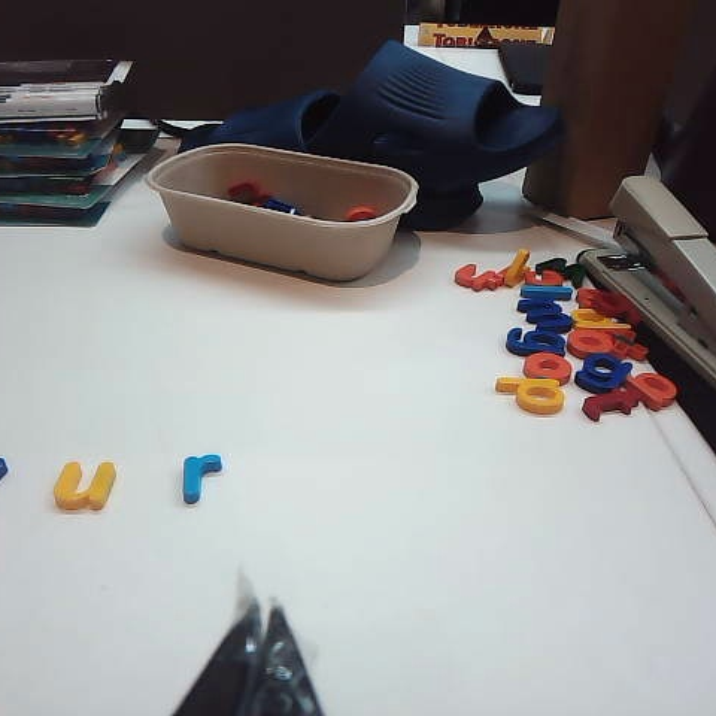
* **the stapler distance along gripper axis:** 285 mm
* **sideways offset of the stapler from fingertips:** right by 207 mm
